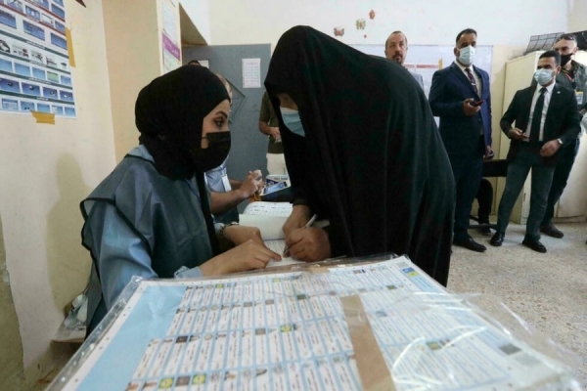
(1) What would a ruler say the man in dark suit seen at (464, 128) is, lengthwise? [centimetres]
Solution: around 164.9 centimetres
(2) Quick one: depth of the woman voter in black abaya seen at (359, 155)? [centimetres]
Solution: around 105.7 centimetres
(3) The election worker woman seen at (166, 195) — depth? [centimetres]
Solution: around 113.2 centimetres
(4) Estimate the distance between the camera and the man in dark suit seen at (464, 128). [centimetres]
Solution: around 326.7 centimetres
